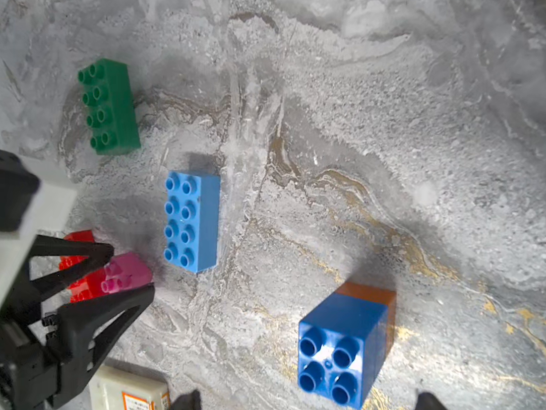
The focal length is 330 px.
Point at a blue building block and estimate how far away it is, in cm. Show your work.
Position in the image: (191, 207)
Edges: (167, 221), (217, 223)
Size in the image = √((217 - 167)² + (223 - 221)²) = 50 px
Actual size ≈ 3.6 cm
Distance = focal length × actual size / size in the image = 330 × 3.6 / 50 = 23.8 cm
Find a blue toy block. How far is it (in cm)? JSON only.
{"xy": [343, 331], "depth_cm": 14.4}
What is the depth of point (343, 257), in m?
0.202
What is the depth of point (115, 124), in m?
0.256
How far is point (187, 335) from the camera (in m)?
0.276
